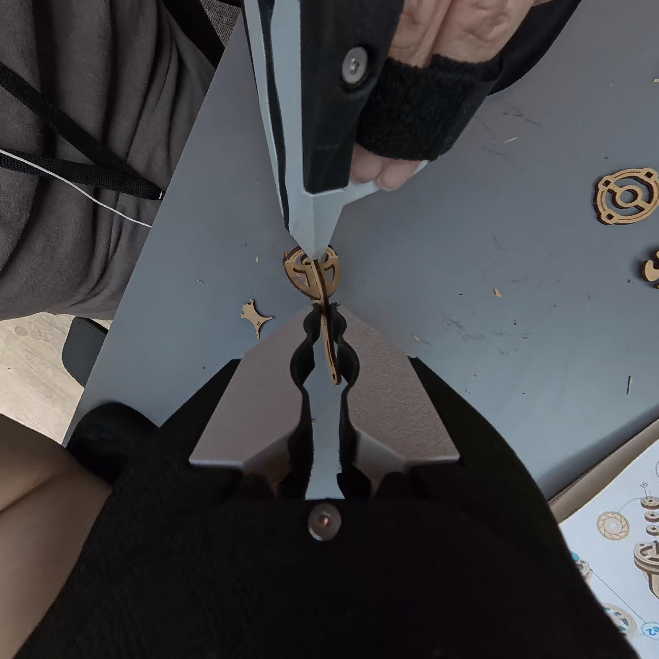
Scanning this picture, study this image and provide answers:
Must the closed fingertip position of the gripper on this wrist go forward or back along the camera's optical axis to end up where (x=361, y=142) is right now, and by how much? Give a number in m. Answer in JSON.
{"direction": "back", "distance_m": 0.073}

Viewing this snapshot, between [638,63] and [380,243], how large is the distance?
160mm

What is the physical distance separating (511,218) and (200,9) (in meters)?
0.540

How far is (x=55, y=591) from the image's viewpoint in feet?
0.546

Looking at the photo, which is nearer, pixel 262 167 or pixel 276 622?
pixel 276 622

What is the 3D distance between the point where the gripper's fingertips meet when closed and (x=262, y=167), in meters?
0.129

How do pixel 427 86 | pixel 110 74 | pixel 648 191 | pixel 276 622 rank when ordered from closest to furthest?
pixel 276 622 → pixel 427 86 → pixel 648 191 → pixel 110 74

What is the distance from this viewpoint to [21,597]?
6.27 inches

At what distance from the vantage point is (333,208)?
9.9 centimetres

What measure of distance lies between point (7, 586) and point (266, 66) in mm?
293

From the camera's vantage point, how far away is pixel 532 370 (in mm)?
168

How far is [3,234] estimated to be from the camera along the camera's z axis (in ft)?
0.584

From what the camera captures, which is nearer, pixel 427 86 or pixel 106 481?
pixel 427 86

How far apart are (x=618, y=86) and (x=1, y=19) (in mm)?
337

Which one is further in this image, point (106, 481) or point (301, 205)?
point (106, 481)

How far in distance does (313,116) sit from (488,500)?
0.090 metres

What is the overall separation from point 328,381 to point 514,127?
196 millimetres

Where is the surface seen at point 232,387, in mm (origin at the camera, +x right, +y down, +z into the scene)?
(-29, 18, 84)

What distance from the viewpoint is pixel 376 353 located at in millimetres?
98

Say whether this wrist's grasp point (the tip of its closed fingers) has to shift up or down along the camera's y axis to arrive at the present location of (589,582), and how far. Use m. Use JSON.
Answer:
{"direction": "down", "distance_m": 0.152}

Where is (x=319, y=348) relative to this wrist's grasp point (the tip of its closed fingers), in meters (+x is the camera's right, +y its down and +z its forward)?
(-0.006, 0.027, 0.049)

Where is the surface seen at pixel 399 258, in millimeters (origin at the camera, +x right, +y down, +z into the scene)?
(47, -47, 184)

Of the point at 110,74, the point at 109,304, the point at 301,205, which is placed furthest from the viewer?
the point at 109,304

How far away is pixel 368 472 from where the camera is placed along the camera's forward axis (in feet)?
0.237

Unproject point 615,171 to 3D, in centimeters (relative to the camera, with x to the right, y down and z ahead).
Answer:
(15.8, -8.8, 15.3)

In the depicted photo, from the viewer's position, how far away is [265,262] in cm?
20.9

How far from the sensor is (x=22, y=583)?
0.533 ft
